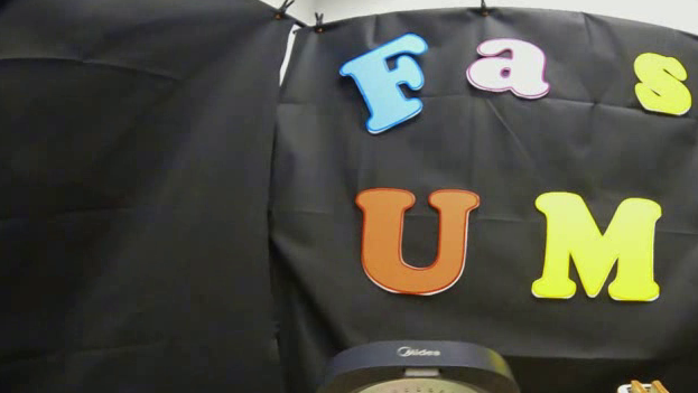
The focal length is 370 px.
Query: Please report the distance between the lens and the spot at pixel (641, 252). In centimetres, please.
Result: 66.7 cm
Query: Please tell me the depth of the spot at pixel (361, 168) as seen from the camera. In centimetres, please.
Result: 100.6 cm
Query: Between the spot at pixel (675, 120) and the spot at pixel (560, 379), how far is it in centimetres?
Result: 88.9 cm
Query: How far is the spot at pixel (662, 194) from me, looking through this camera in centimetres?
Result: 67.3 cm
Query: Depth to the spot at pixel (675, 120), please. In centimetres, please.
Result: 67.9 cm
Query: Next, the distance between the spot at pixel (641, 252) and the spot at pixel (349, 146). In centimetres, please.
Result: 86.5 cm
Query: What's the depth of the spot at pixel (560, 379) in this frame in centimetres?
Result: 64.3 cm
